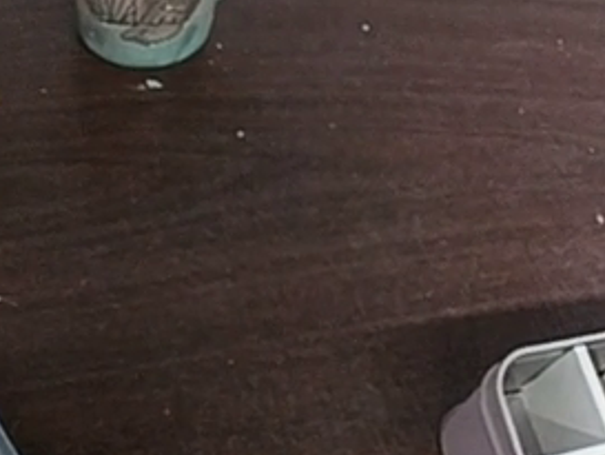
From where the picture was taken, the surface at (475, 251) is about 359 millimetres away.
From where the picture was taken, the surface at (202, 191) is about 347 millimetres away.
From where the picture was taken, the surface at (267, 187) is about 356 millimetres away.
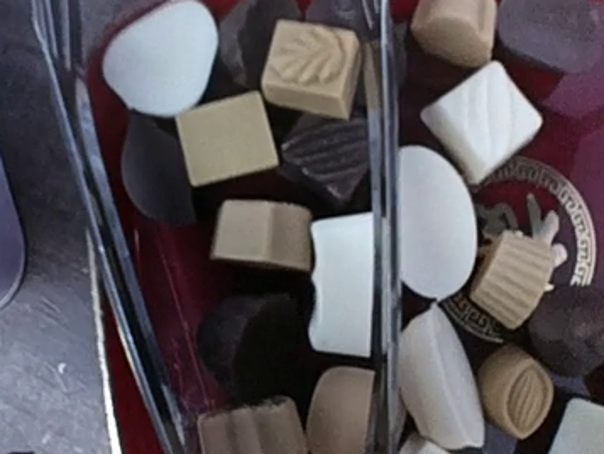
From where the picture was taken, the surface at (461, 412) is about 140 millimetres away.
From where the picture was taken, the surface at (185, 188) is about 150 millimetres away.
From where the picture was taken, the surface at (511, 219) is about 164 millimetres away.
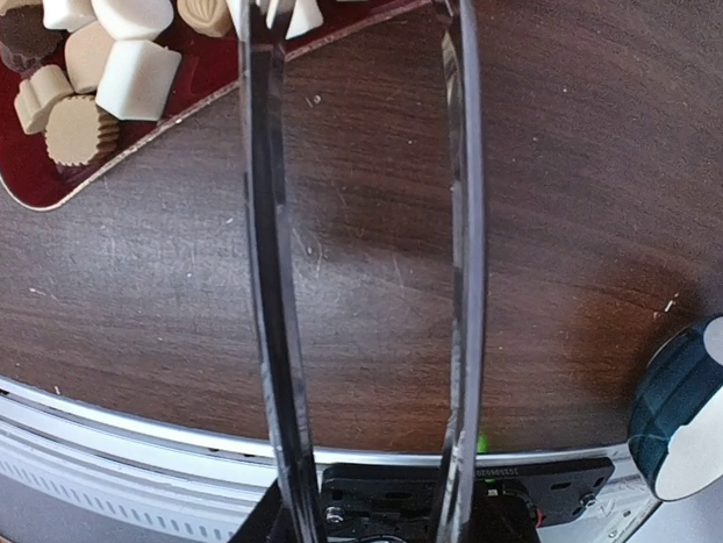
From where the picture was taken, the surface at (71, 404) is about 188 millimetres away.
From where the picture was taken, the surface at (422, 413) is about 191 millimetres away.
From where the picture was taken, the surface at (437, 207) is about 151 millimetres away.
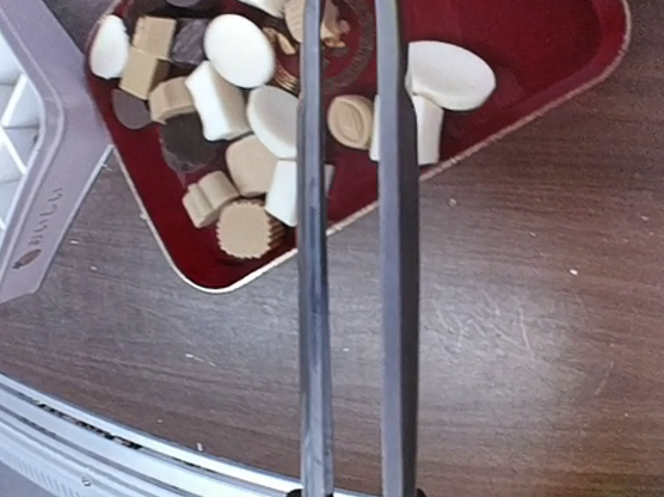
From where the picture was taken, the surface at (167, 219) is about 238 millimetres away.
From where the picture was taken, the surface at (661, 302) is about 176 millimetres away.
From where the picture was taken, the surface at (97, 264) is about 285 millimetres away.
